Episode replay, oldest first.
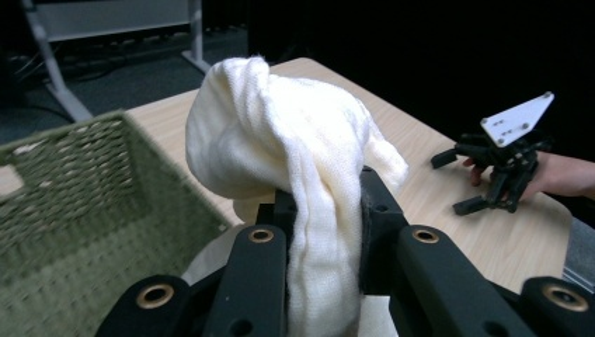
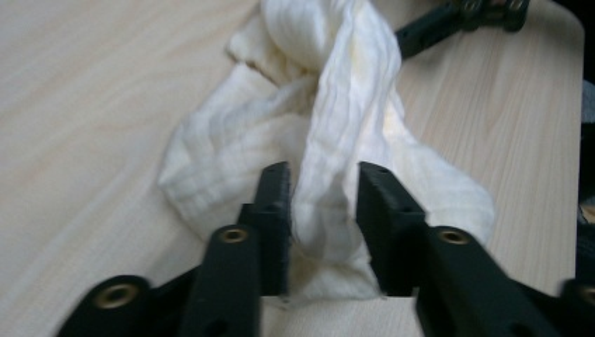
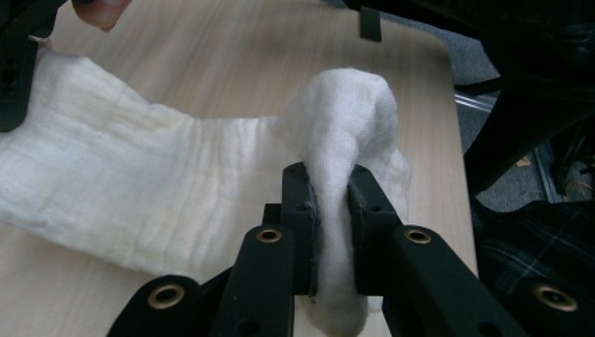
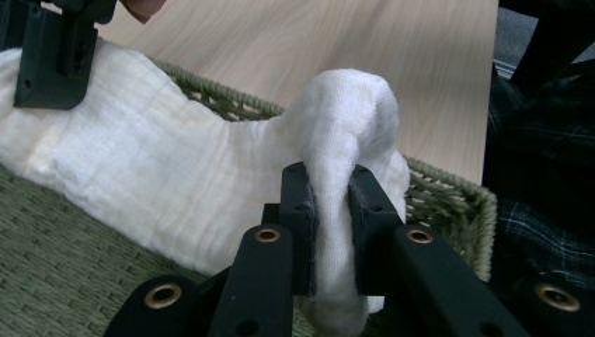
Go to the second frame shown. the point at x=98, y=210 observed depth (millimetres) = 131
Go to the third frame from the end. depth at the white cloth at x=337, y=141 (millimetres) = 104
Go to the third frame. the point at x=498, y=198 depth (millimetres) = 1148
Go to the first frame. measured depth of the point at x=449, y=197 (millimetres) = 465
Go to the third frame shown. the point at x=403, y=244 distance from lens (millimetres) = 69
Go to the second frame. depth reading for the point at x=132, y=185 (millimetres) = 138
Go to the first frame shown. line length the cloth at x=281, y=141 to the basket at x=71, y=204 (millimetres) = 314
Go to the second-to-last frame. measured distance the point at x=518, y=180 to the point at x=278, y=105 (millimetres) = 1334
